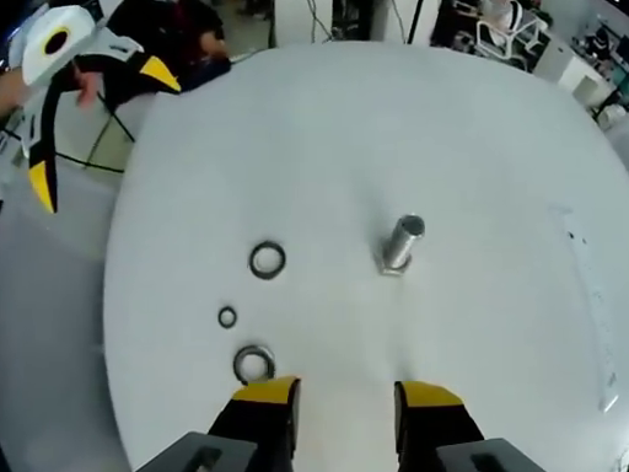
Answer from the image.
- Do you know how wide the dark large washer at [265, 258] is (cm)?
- About 3.4 centimeters.
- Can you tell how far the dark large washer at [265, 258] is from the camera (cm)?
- Depth: 21.9 centimeters.
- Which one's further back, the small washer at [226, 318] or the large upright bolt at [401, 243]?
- That's the small washer.
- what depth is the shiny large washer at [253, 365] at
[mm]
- Roughly 190 millimeters.
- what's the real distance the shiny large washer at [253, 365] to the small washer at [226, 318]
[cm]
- Best guess: 4.5 centimeters.
